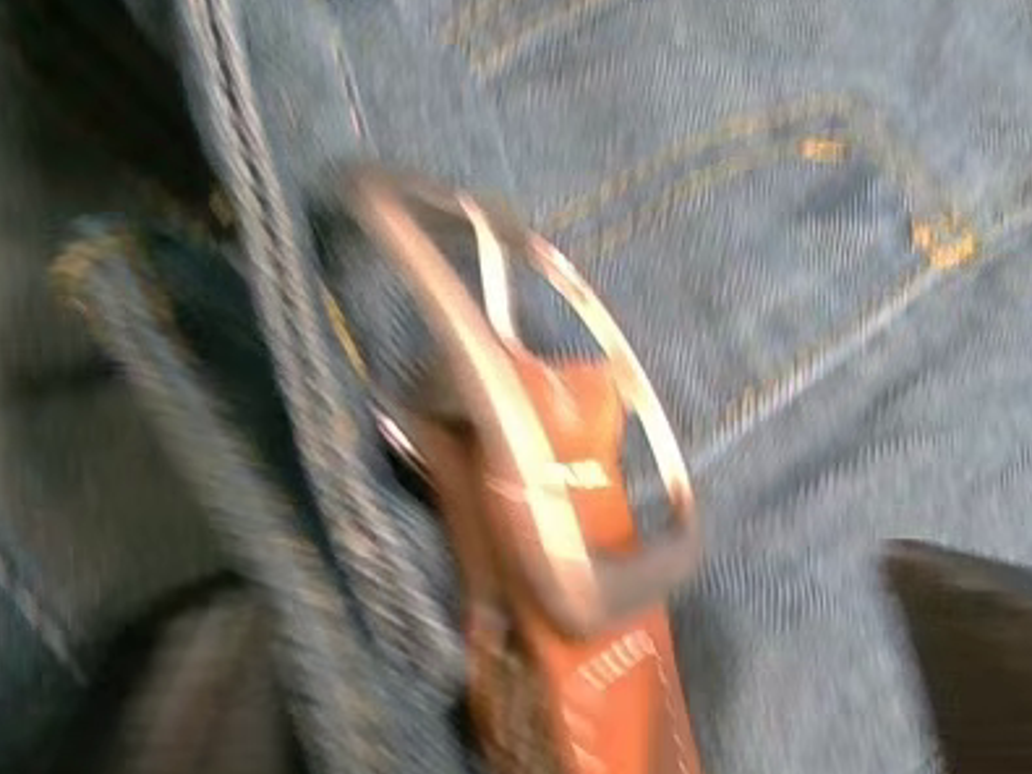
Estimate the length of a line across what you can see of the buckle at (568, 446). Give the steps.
Physical size: about 4.4 cm
Endpoints: (428, 181), (650, 602)
Size in pixels = sqrt((650 - 428)^2 + (602 - 181)^2) = 476 px
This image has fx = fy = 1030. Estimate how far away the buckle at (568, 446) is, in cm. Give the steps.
Depth = focal length * physical size / size in pixels = 1030 * 4.4 / 476 = 9.5 cm
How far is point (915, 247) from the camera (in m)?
0.178
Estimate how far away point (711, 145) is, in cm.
16.7
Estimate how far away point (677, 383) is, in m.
0.142
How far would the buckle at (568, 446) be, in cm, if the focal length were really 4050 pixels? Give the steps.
Depth = focal length * physical size / size in pixels = 4050 * 4.4 / 476 = 37.4 cm
